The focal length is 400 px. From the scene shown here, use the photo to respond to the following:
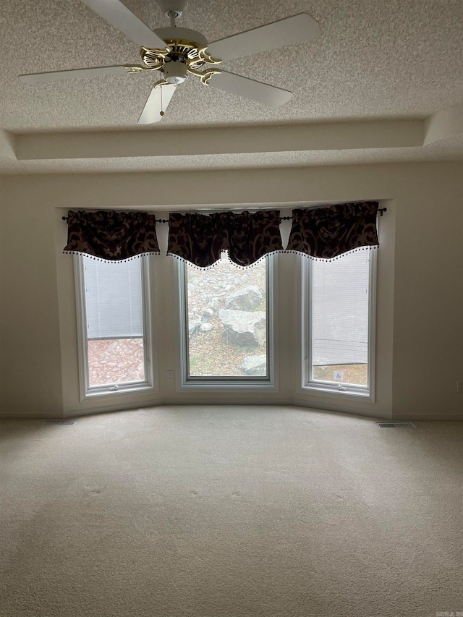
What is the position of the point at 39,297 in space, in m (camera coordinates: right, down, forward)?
(-1.89, -0.11, 3.94)

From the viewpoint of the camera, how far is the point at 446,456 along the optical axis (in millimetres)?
3137

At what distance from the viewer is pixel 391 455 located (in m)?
3.16

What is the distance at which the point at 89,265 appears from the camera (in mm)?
4125

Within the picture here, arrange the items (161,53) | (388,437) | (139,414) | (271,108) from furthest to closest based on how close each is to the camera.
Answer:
(139,414), (388,437), (271,108), (161,53)

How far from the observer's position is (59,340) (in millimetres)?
3977

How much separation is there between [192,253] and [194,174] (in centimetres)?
78

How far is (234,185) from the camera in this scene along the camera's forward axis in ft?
12.6

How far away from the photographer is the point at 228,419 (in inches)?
157

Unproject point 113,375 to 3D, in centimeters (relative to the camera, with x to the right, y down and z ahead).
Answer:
(-127, 71, 430)

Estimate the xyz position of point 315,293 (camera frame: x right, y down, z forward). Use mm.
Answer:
(885, -160, 4207)

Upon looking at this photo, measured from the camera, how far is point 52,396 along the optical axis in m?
4.04

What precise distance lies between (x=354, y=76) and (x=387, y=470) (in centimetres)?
266

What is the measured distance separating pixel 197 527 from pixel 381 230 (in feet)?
9.75

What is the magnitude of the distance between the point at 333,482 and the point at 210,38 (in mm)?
2816

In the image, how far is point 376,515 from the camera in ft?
7.95

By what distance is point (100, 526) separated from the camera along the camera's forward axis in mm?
2361

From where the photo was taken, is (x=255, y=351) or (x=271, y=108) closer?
(x=271, y=108)

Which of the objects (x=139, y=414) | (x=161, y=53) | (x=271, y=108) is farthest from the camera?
(x=139, y=414)

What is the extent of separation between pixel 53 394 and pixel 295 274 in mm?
2760

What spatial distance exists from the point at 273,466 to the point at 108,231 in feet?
8.82

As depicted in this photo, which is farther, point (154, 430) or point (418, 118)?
point (154, 430)

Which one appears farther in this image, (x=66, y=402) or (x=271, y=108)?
(x=66, y=402)
